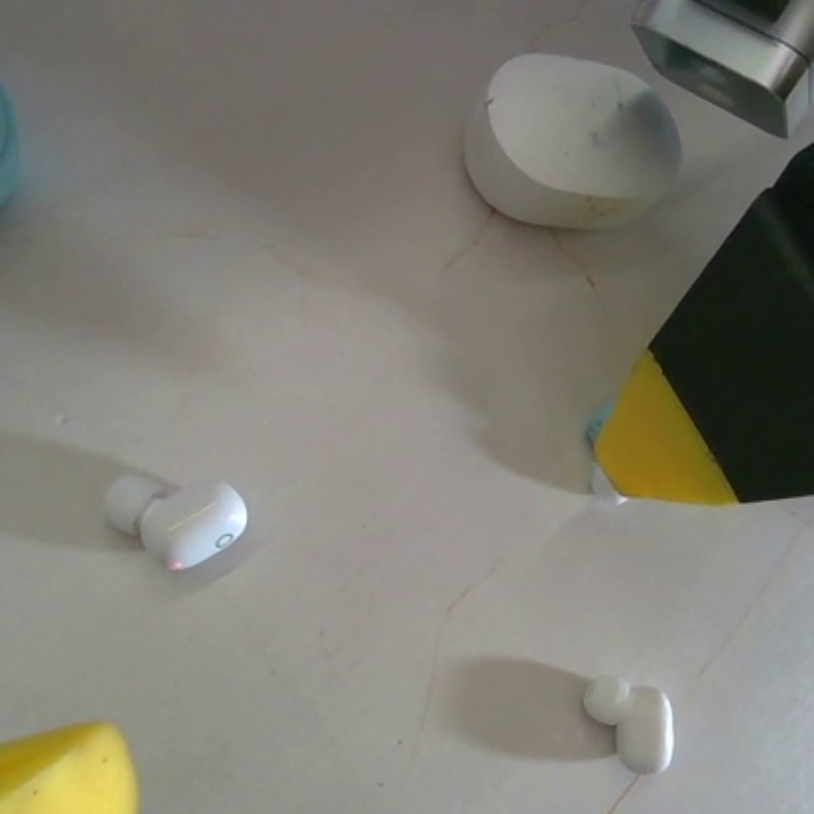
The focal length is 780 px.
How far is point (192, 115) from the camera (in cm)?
18.6
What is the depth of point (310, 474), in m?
0.182
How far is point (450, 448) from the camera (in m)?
0.197
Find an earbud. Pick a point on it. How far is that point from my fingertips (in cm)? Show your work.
Where the fingertips would meet: pixel (518, 760), depth ≈ 9.4 cm
Earbud: pixel (186, 523), depth ≈ 15.7 cm
Ahead = object depth − fingertip depth = 15.7 − 9.4 = 6.3 cm
Right of the fingertips ≈ -6.6 cm
Down from the fingertips ≈ -2.4 cm
Distance = √(ahead² + right² + down²) = √(6.3² + (-6.6)² + (-2.4)²) = 9.4 cm
